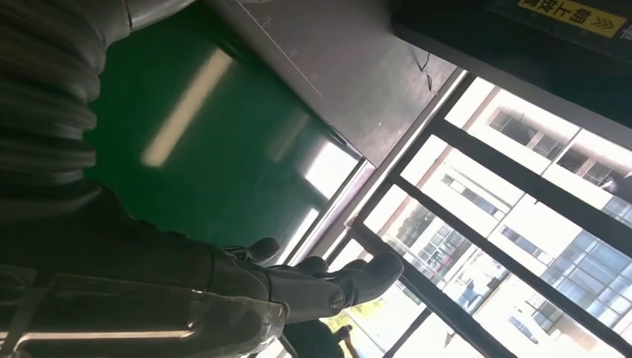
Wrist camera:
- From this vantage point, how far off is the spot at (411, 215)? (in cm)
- Close to 206.7 centimeters.
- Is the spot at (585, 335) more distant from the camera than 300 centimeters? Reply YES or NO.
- NO
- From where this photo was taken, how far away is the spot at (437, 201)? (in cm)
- I'd say 202.8 centimeters.
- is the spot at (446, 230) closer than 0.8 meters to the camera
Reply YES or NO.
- NO
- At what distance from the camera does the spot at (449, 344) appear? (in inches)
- I'd say 74.9 inches.
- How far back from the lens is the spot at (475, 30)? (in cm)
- Somewhere near 31.7 centimeters.
